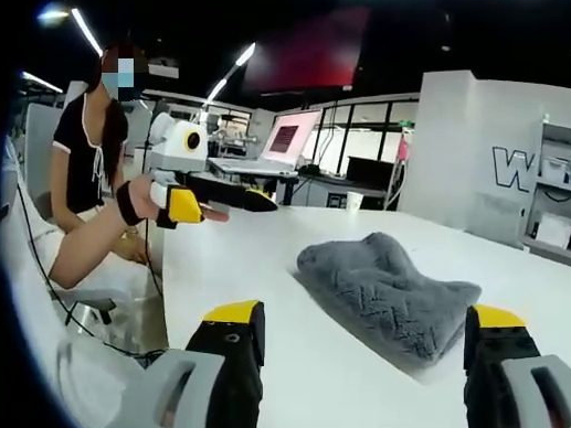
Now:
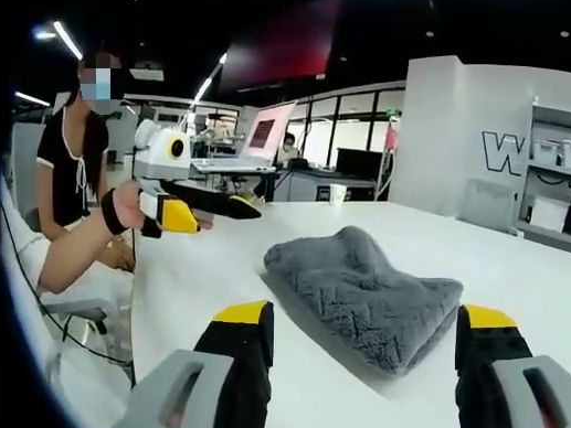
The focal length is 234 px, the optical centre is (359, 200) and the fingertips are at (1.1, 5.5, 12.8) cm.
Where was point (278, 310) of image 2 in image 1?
[313, 306]
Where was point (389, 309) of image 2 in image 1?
[423, 305]
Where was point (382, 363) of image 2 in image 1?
[420, 351]
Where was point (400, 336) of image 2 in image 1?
[435, 328]
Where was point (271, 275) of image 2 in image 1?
[305, 274]
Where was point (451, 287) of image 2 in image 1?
[470, 289]
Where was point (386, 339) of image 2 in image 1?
[423, 330]
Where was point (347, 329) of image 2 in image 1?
[387, 322]
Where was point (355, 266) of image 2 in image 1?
[386, 268]
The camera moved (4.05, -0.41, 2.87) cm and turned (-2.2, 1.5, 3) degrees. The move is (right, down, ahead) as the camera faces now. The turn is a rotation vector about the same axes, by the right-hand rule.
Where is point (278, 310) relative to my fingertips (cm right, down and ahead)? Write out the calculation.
In image 1: (313, 306)
Lens distortion: too large to triangulate
Depth ≈ 25.0 cm
Right of the camera ≈ -9.8 cm
Down from the camera ≈ 13.4 cm
Offset = (right, down, depth) − fingertips = (-9.8, 13.4, 25.0) − (1.1, 5.5, 12.8) = (-10.9, 7.9, 12.2) cm
Would the fingertips close on that exact spot? no
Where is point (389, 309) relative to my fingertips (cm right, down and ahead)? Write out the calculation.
In image 1: (423, 305)
Lens distortion: too large to triangulate
Depth ≈ 21.0 cm
Right of the camera ≈ 2.9 cm
Down from the camera ≈ 10.6 cm
Offset = (right, down, depth) − fingertips = (2.9, 10.6, 21.0) − (1.1, 5.5, 12.8) = (1.8, 5.1, 8.2) cm
Would the fingertips close on that exact spot? no
